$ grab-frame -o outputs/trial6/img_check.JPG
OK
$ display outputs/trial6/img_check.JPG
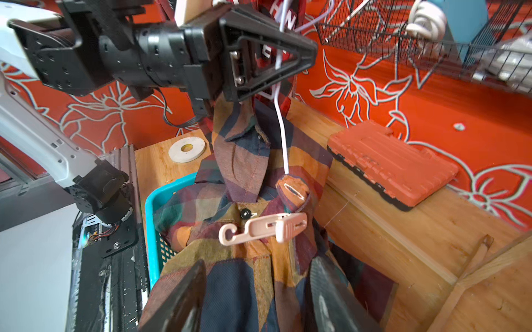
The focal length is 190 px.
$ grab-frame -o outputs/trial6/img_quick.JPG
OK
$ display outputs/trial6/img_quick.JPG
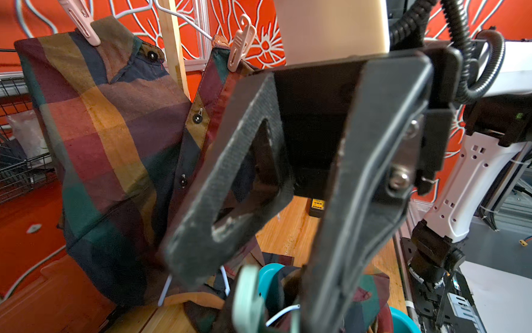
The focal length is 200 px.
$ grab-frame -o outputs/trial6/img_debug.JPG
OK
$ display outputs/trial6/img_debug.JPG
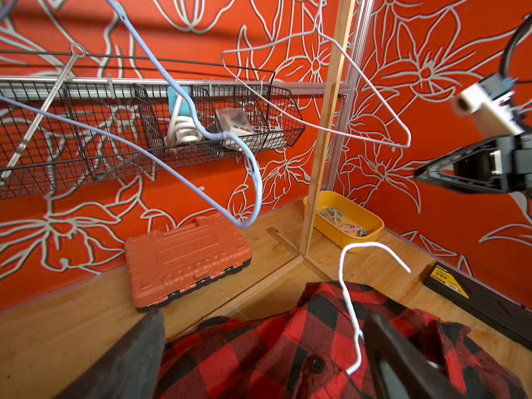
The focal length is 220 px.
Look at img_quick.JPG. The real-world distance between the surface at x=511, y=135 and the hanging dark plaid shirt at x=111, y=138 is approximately 572 millimeters.
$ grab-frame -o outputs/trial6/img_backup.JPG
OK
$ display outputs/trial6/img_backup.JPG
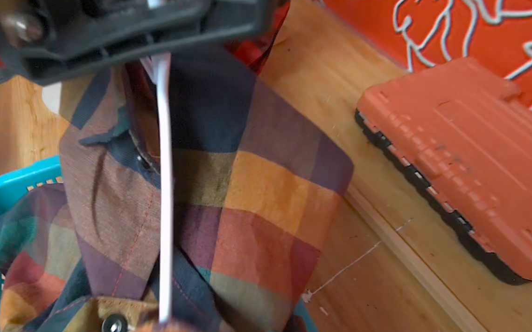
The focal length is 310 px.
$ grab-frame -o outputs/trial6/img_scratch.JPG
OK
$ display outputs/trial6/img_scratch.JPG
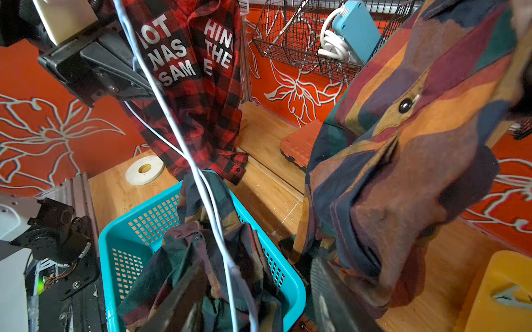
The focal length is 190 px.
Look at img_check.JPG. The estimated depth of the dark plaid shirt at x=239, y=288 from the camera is 151 millimeters.
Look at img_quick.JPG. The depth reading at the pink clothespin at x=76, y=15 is 252 millimeters.
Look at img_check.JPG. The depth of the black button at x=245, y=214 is 219 millimeters.
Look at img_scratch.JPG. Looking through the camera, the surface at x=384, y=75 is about 239 millimeters away.
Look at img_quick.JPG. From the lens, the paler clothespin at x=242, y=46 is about 245 millimeters away.
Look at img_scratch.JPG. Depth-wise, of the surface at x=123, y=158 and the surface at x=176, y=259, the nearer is the surface at x=176, y=259.
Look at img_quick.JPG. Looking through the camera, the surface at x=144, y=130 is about 284 millimeters away.
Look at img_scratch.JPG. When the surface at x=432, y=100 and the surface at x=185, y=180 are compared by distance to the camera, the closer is the surface at x=432, y=100.
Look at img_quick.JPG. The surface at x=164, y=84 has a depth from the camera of 294 millimeters.
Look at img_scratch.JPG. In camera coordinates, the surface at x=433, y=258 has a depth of 406 millimeters.
